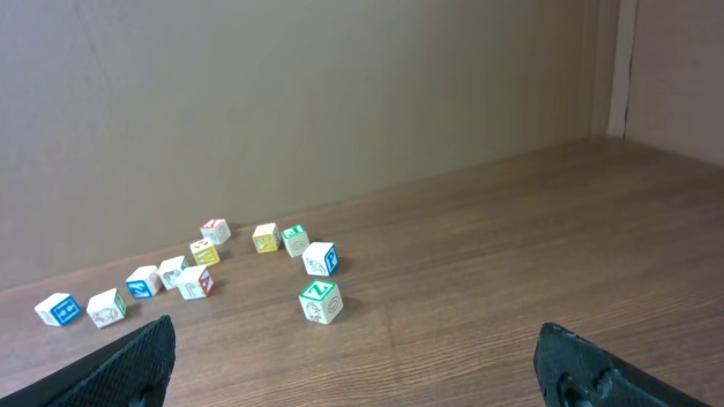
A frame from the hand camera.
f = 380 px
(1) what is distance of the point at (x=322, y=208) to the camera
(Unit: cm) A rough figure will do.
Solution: 63 cm.
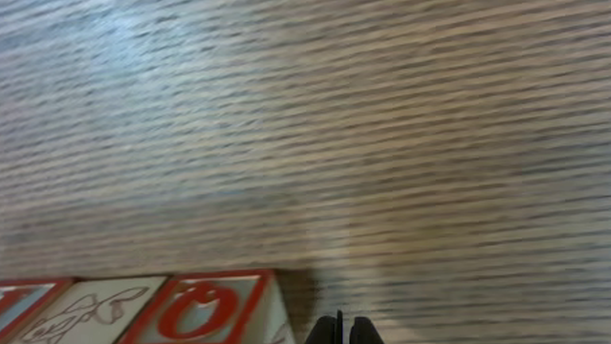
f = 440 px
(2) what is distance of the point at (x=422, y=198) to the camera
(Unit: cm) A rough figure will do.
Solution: 10 cm.
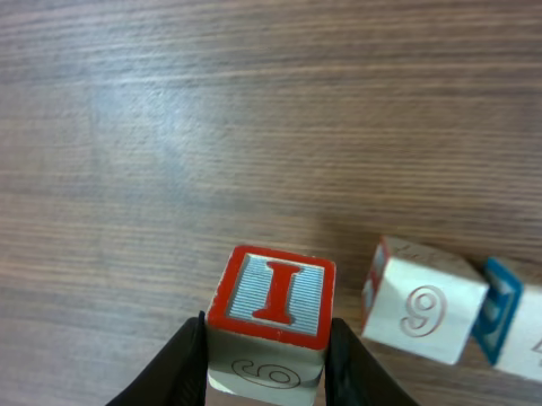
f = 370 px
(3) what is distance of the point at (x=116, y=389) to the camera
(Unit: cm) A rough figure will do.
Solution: 18 cm.
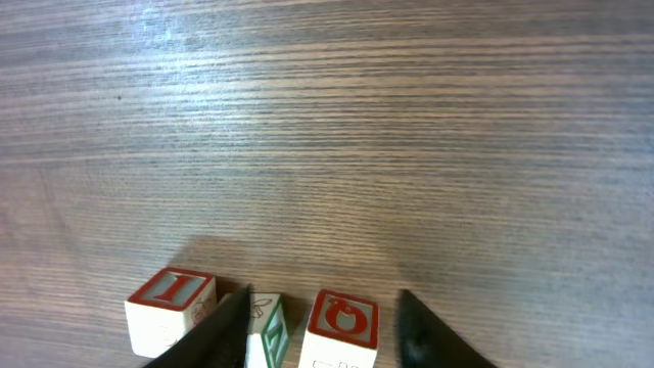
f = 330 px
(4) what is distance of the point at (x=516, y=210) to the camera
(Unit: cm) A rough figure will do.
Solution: 13 cm.
